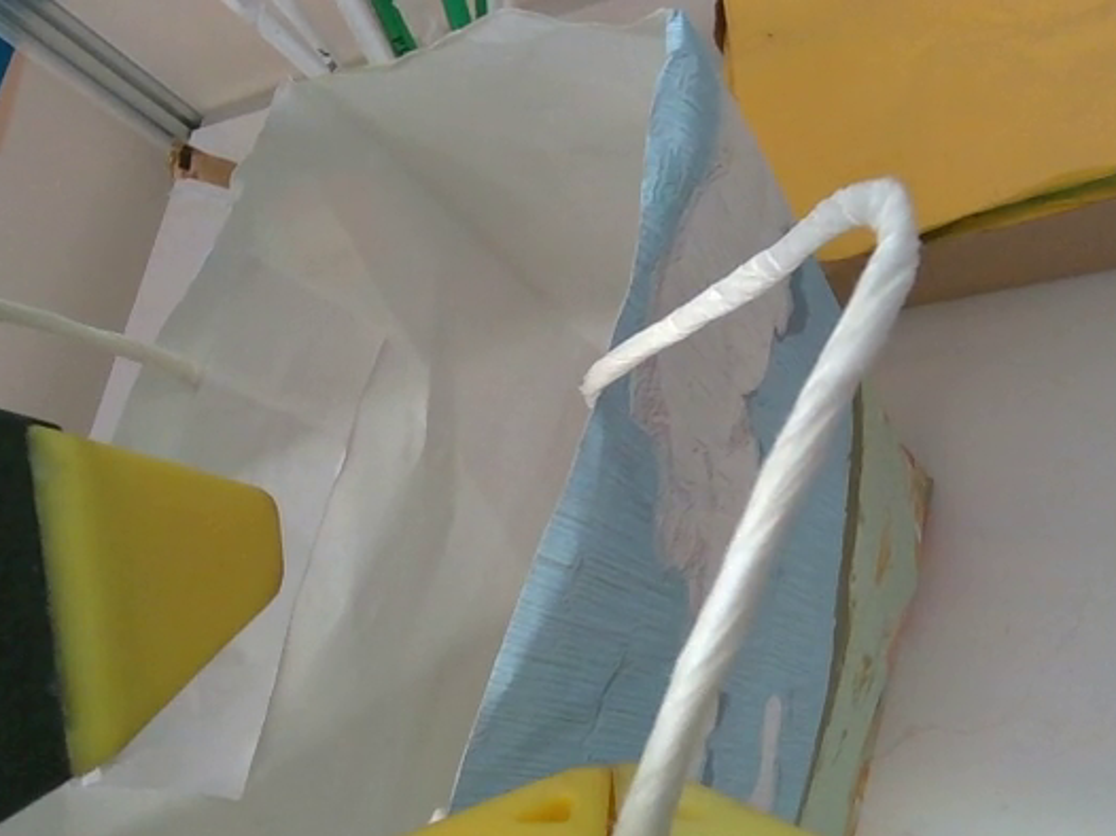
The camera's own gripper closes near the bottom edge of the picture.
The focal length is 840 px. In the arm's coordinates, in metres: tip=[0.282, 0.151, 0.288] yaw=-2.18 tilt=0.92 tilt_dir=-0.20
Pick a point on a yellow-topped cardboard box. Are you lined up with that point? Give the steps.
Yellow-topped cardboard box: at (987, 107)
Where the gripper would land, going straight down: (941, 811)
Offset right in the picture ~ 0.061 m
Offset up in the picture ~ 0.271 m
Picture right, in the arm's axes = (cos(yaw), sin(yaw)) = (cos(-2.18), sin(-2.18)) = (-0.572, -0.820)
Picture up, in the arm's axes = (-sin(yaw), cos(yaw)) = (0.820, -0.572)
Move = offset right * picture right + offset up * picture up = 0.061 * (-0.572, -0.820) + 0.271 * (0.820, -0.572) = (0.187, -0.205) m
Goal = tip + move = (0.282, 0.151) + (0.187, -0.205) = (0.469, -0.054) m
Distance to move = sqrt(0.187**2 + (-0.205)**2) = 0.277 m
Lined up (within 0.02 m)? 0.277 >= 0.02, so no
